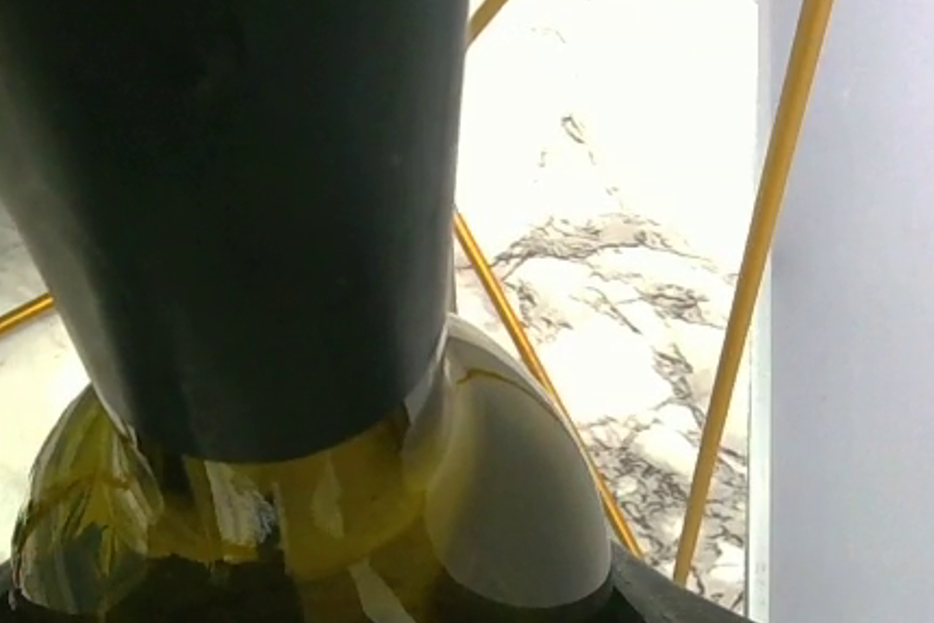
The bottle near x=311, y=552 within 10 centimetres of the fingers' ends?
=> Yes.
